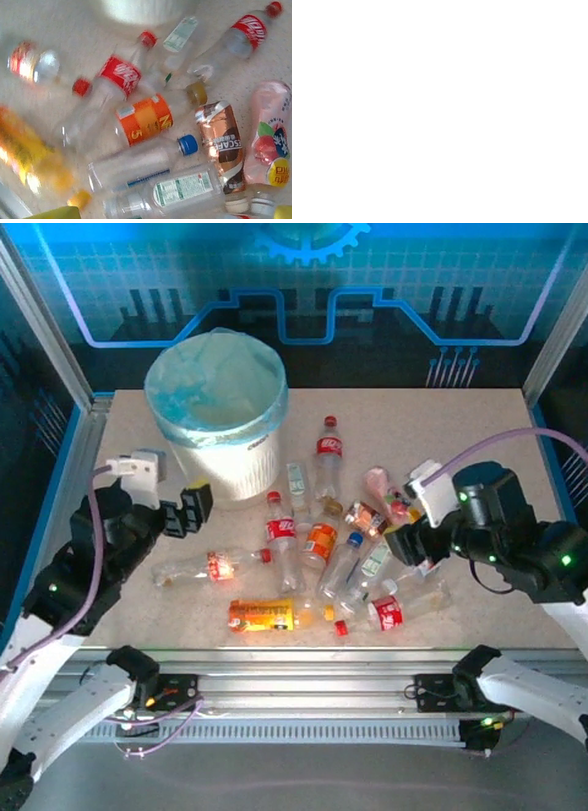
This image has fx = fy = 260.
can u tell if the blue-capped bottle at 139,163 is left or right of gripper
left
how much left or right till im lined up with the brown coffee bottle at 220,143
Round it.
right 7 centimeters
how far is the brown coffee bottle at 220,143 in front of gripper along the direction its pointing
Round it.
about 25 centimeters
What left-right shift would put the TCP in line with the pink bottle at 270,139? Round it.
right 14 centimeters
